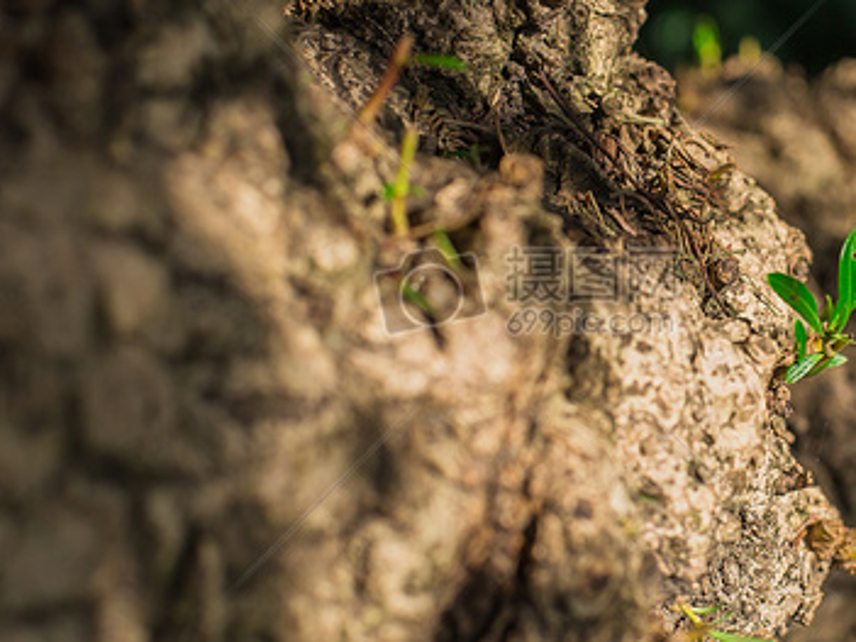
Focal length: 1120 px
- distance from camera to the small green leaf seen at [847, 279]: 20.4 cm
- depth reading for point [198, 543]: 14.0 cm
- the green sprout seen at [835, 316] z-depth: 20.4 cm
